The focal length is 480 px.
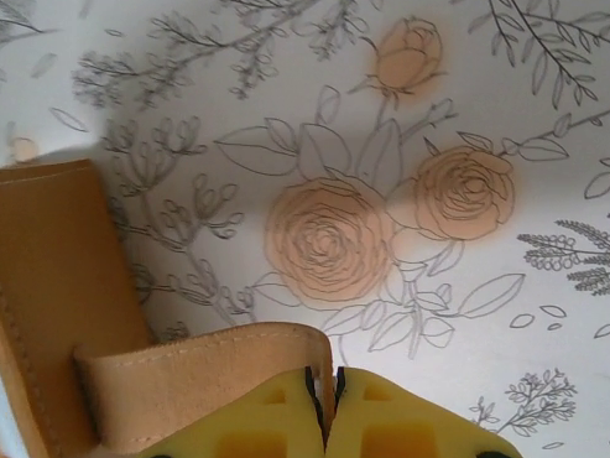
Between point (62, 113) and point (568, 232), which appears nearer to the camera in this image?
point (568, 232)

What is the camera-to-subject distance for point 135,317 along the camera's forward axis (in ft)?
0.524

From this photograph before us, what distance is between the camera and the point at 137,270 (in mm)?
164

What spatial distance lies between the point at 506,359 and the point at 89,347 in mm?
114

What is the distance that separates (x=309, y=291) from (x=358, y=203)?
32mm

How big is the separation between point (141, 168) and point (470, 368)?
11.8cm

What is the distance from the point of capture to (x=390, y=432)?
71 millimetres

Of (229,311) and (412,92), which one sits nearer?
(412,92)

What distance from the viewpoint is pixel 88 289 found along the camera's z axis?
0.435 ft

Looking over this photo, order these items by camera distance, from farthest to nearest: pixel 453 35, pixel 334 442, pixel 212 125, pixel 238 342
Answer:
1. pixel 212 125
2. pixel 453 35
3. pixel 238 342
4. pixel 334 442

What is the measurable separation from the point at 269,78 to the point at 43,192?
2.61 inches

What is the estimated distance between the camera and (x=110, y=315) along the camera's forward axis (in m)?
0.141

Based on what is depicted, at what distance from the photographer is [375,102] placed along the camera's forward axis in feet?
0.429

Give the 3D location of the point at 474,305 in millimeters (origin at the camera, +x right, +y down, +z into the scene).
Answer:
(49, 22, 138)

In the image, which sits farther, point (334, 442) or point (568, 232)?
point (568, 232)

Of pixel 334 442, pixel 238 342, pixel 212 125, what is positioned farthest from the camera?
pixel 212 125

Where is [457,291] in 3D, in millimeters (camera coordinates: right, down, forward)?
(44, 18, 138)

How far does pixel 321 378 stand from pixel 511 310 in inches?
2.89

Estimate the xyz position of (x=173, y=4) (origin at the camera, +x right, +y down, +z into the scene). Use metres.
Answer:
(-0.038, -0.065, 0.139)

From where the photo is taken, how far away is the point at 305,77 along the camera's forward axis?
13.4 cm

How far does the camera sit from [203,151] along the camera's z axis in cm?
14.7

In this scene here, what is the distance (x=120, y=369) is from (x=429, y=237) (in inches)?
3.38

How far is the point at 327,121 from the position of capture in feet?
0.445
